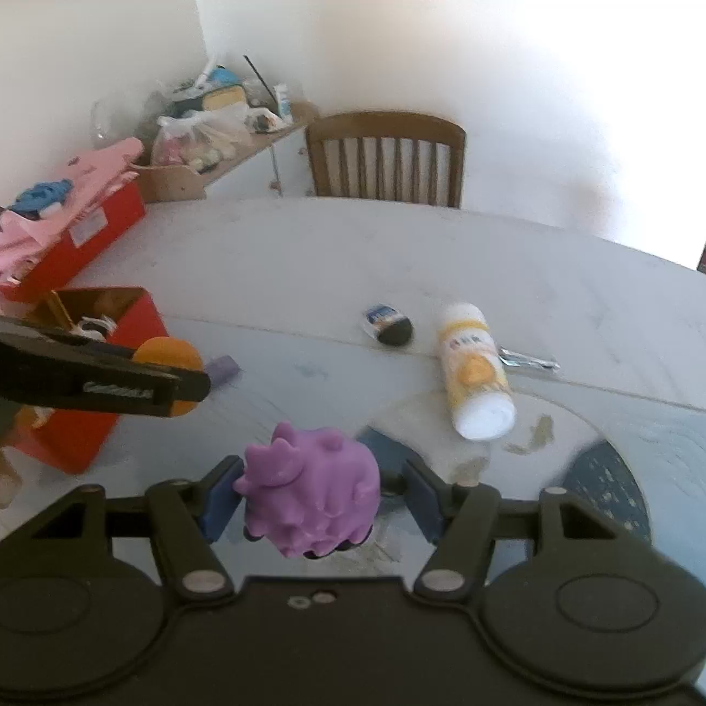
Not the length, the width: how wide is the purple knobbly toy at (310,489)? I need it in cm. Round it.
4 centimeters.
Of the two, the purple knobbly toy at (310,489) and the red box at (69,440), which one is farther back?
The red box.
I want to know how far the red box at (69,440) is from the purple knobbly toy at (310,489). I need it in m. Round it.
0.26 meters.
